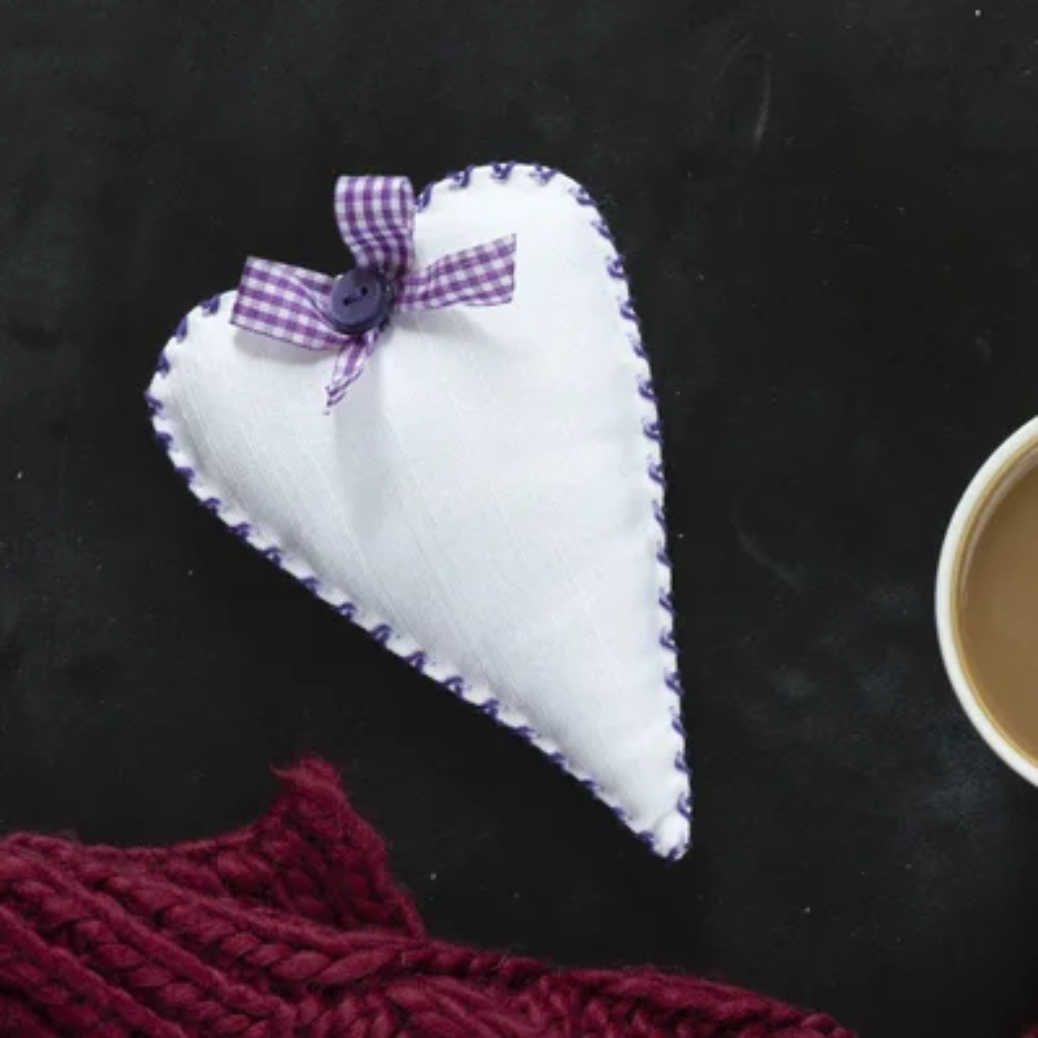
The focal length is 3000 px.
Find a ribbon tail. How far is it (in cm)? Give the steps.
Location: (463, 278)
Edge pixels: (395, 299), (512, 263)
Span in pixels = √((512 − 395)² + (299 − 263)²) = 122 px
Physical span ≈ 2.6 cm
Depth = focal length × physical span / span in pixels = 3000 × 2.6 / 122 = 63.9 cm
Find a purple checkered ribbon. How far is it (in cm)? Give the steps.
Location: (393, 271)
Edge pixels: (234, 320), (512, 237)
Span in pixels = √((512 − 234)² + (320 − 237)²) = 290 px
Physical span ≈ 6.2 cm
Depth = focal length × physical span / span in pixels = 3000 × 6.2 / 290 = 64.1 cm
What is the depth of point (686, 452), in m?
0.667
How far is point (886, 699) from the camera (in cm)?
66.2
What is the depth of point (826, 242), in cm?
66.5
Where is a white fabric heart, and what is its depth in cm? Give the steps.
Location: (473, 486)
Edge pixels: (229, 294), (686, 849)
Span in pixels = √((686 − 229)² + (849 − 294)²) = 719 px
Physical span ≈ 15.5 cm
Depth = focal length × physical span / span in pixels = 3000 × 15.5 / 719 = 64.7 cm
